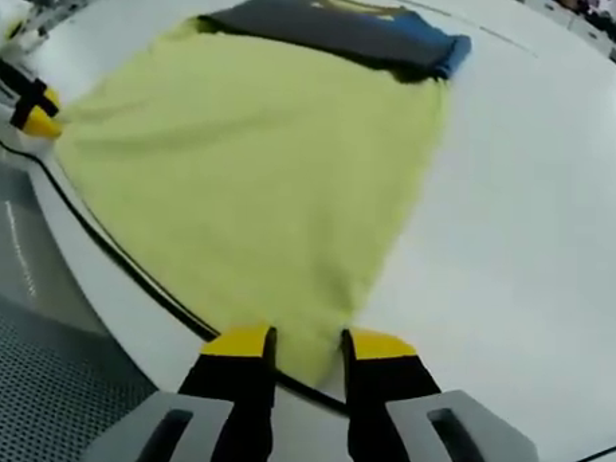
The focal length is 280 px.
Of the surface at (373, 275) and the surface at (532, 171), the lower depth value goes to the surface at (373, 275).
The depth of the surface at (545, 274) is 13 cm.
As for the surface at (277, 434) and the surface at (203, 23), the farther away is the surface at (203, 23).
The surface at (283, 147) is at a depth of 18 cm.
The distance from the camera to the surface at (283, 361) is 12 cm.
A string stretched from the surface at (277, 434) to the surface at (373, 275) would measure 9 cm.
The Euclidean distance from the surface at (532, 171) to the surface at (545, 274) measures 8 cm.
